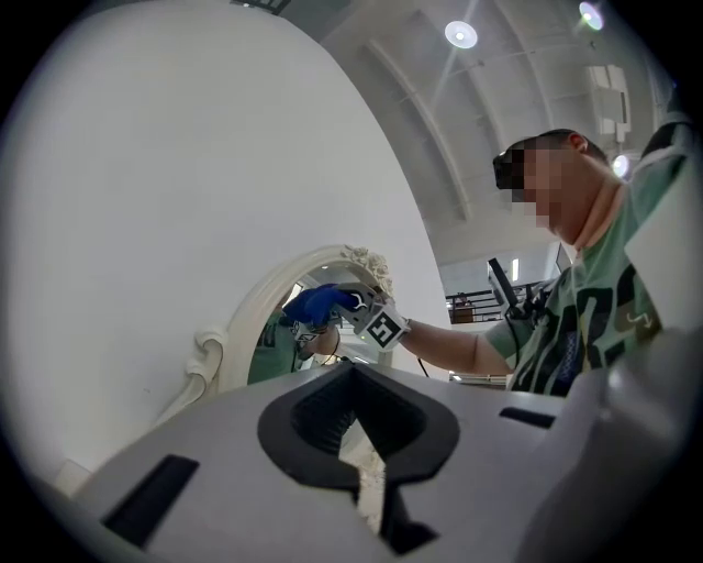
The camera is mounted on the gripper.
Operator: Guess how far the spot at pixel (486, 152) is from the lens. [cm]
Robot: That's 302.8 cm.
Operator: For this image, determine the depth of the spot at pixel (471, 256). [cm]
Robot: I'd estimate 497.7 cm.
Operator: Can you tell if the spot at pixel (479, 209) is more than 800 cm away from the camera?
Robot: No.
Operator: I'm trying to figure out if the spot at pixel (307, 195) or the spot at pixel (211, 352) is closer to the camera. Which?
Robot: The spot at pixel (211, 352) is nearer the lens.
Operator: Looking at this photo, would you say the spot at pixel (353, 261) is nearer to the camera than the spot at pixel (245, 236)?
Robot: No.
